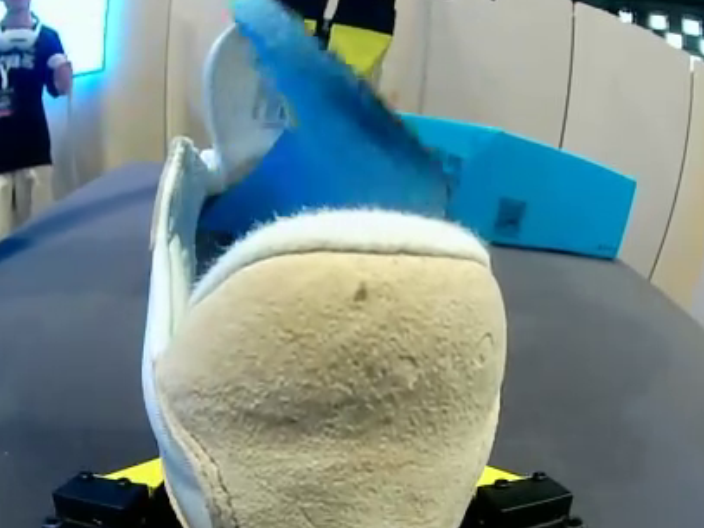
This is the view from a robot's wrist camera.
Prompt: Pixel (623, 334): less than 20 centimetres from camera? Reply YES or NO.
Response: NO

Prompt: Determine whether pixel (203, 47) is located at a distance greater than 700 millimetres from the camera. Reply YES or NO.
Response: YES

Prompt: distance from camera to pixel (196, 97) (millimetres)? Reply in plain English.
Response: Looking through the camera, pixel (196, 97) is about 1602 millimetres away.

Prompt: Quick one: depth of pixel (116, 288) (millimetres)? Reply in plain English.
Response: The camera is separated from pixel (116, 288) by 246 millimetres.

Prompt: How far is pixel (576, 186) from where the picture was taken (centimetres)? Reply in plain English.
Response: The camera sees pixel (576, 186) at a depth of 42.6 centimetres.

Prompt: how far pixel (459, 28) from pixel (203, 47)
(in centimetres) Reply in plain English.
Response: The segment joining pixel (459, 28) and pixel (203, 47) has a length of 129.5 centimetres.

